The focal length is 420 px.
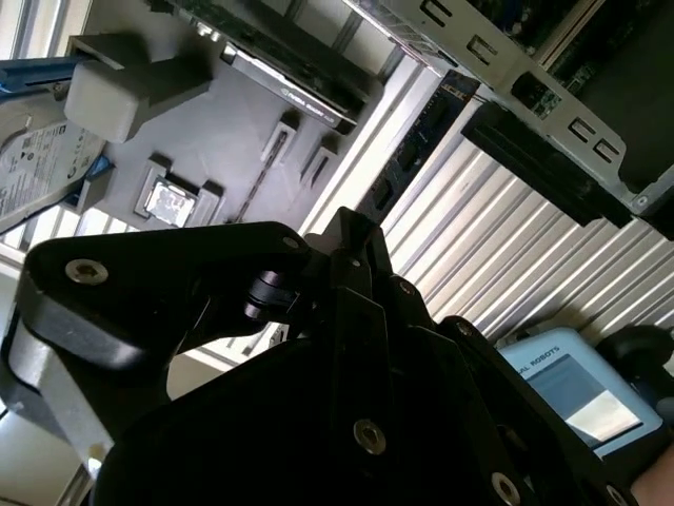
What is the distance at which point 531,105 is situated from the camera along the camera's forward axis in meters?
0.163

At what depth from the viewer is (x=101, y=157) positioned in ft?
1.117

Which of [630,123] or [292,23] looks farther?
[292,23]

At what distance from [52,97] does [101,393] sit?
23.7 centimetres

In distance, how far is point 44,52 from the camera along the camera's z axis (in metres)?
0.309

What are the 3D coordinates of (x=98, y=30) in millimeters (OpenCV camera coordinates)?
(-171, -160, 297)

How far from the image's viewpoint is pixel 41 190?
0.904 ft

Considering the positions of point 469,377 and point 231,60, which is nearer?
point 469,377

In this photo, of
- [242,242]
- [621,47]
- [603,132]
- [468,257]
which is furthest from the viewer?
[468,257]

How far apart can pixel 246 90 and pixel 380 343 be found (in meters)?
0.280

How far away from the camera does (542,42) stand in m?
0.287

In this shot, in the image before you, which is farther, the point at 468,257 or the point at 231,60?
the point at 468,257

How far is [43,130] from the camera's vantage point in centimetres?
24.2

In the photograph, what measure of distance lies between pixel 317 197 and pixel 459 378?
11.29 inches

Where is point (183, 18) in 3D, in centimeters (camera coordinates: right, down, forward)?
(-8.5, -13.1, 23.1)

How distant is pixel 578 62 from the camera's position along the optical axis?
29.5 cm

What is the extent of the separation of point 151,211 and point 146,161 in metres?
0.043

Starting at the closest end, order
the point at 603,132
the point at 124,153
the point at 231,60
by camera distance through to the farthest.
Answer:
the point at 603,132, the point at 231,60, the point at 124,153

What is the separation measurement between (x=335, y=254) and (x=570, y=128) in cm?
11.7

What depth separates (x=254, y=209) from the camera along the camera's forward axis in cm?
36.3

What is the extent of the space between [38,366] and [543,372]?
44.0 centimetres

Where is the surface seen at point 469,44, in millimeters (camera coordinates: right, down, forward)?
(49, -76, 151)

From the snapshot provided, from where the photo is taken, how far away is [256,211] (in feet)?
1.194
